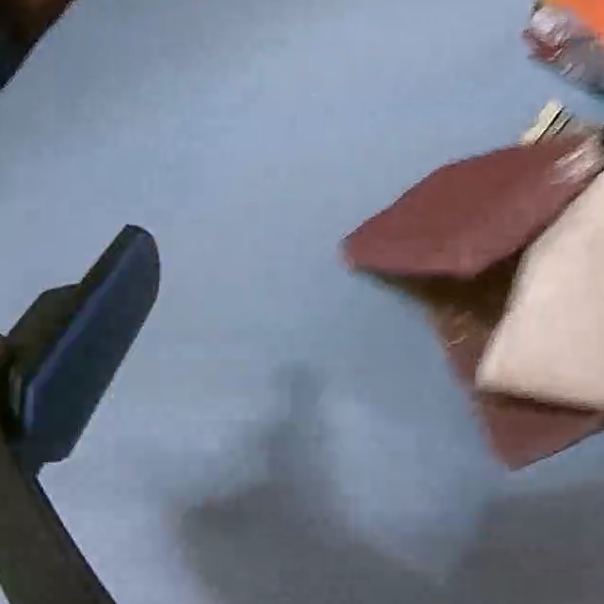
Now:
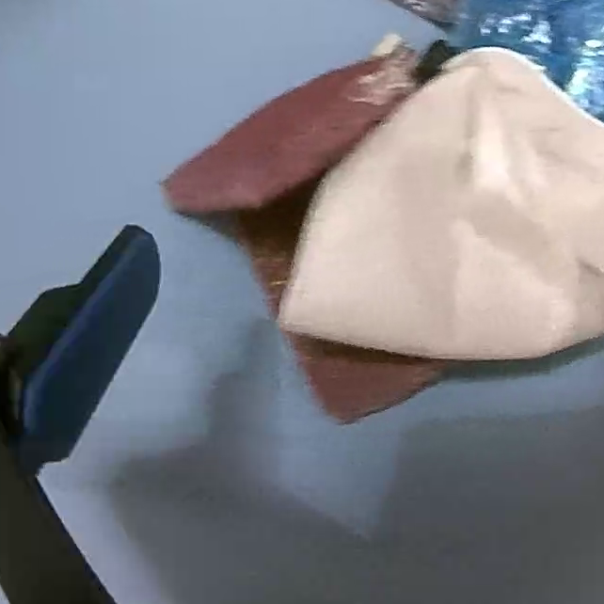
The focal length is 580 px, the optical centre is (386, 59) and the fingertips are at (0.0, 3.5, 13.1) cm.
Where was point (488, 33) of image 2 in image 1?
out of view
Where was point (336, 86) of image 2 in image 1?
[535, 165]
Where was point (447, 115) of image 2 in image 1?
out of view
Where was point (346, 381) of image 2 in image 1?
[521, 432]
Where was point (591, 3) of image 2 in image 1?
out of view
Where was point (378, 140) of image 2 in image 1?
[574, 215]
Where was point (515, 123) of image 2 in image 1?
out of view
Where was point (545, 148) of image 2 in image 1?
out of view
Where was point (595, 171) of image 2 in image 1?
out of view
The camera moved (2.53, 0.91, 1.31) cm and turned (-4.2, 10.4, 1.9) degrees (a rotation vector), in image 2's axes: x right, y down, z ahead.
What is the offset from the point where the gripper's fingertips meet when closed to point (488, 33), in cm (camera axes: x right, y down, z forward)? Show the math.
Match in image 1: out of view, so can't triangulate
Depth: about 19.8 cm
Right of the camera = (x - centre x) * depth / focal length = (488 - 386) * 19.8 / 580 = 3.5 cm
Down from the camera = (y - centre y) * depth / focal length = (33 - 59) * 19.8 / 580 = -0.9 cm
From the fingertips = (right, down, depth) - fingertips = (3.5, -0.9, 19.8) - (0.0, 3.5, 13.1) = (3.5, -4.4, 6.7) cm
Between the fingers? no
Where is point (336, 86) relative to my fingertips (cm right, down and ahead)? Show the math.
Match in image 1: (535, 165)
Lens distortion: small
Without the rotation = (535, 165) rotated by (4.2, -10.4, -1.9) degrees = (428, 116)
Shift in x = 428 - 336 = 92 px
Pixels from centre = 428 - 386 = 42 px
Depth = (focal length * move right - pixels from centre * move ahead) / shift = (580 * 2.53 - 42 * 1.31) / 92 = (1467.4 - 55.02) / 92 = 1412.38 / 92 = 15.4 cm
Right of the camera = (x - centre x) * depth / focal length = (336 - 386) * 15.4 / 580 = -1.3 cm
Down from the camera = (y - centre y) * depth / focal length = (86 - 59) * 15.4 / 580 = 0.7 cm
From the fingertips = (right, down, depth) - fingertips = (-1.3, 0.7, 15.4) - (0.0, 3.5, 13.1) = (-1.3, -2.8, 2.3) cm
Between the fingers? no
